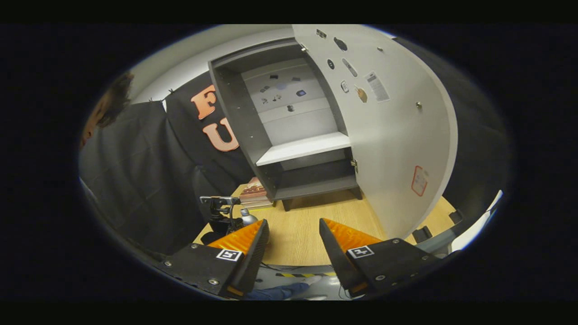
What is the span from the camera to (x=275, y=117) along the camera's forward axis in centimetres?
77.5

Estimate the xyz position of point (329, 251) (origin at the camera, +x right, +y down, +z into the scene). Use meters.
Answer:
(0.036, 0.079, 0.097)

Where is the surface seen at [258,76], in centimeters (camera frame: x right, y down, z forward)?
(-18.8, -67.6, 60.6)

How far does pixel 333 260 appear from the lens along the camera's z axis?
82 mm

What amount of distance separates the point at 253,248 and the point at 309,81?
91.8 cm

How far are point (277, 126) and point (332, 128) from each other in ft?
1.153

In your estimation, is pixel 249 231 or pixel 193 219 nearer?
pixel 249 231

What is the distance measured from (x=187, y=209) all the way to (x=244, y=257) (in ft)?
3.867

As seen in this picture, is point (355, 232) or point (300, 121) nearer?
point (355, 232)

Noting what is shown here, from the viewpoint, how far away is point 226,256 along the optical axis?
0.207 feet

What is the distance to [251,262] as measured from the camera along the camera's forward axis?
7.1cm

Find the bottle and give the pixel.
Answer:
(247, 217)

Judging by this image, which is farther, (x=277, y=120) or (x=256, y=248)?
(x=277, y=120)

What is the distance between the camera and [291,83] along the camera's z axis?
659 millimetres

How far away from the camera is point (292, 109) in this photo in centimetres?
75.3

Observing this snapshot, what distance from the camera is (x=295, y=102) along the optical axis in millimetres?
726

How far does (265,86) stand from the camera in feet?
2.162

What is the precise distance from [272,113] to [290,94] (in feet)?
0.609
